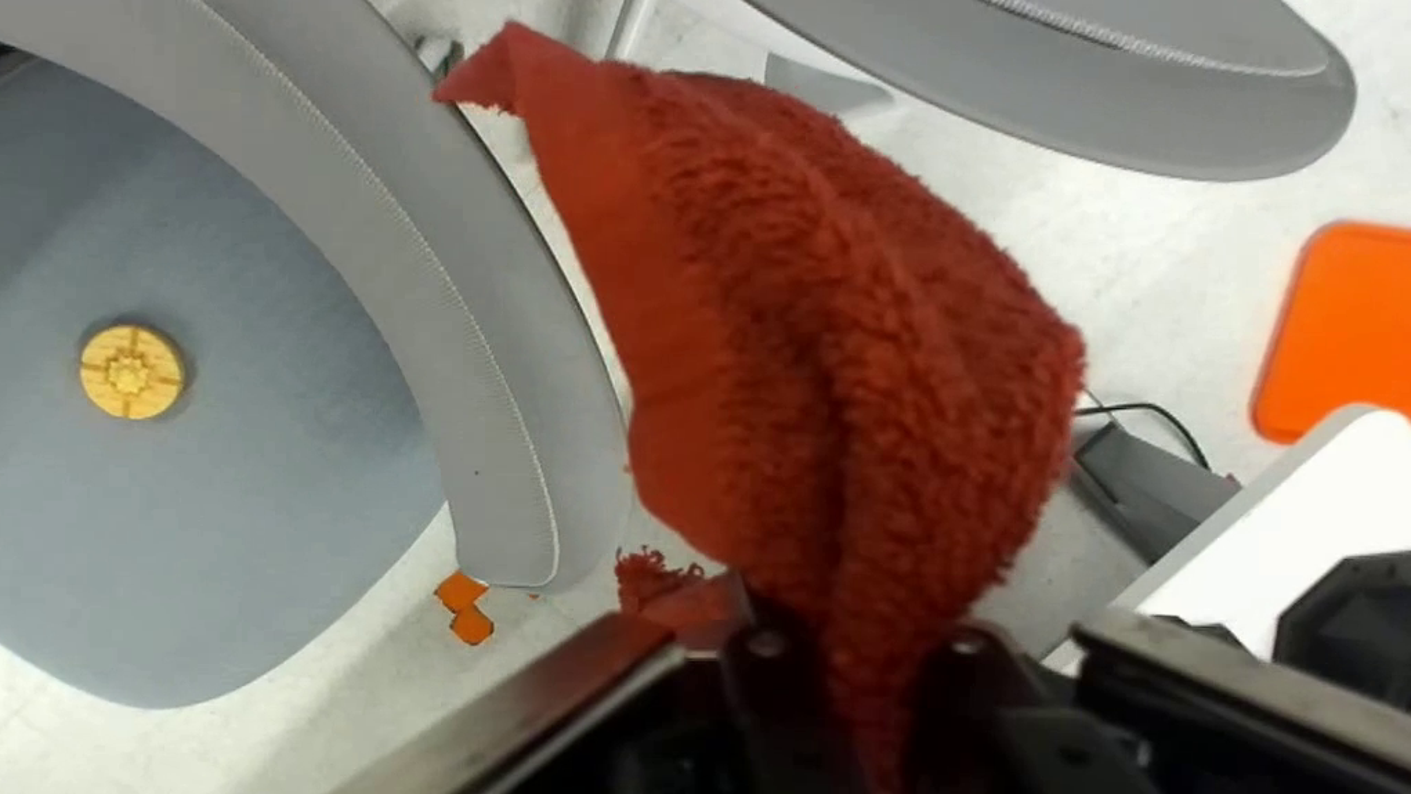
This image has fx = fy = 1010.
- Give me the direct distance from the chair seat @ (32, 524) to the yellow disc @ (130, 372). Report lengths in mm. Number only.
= 164
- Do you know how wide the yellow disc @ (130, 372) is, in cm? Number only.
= 7.6
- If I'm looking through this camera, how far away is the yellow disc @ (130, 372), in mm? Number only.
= 756
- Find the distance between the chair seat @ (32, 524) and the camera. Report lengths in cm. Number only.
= 80.9
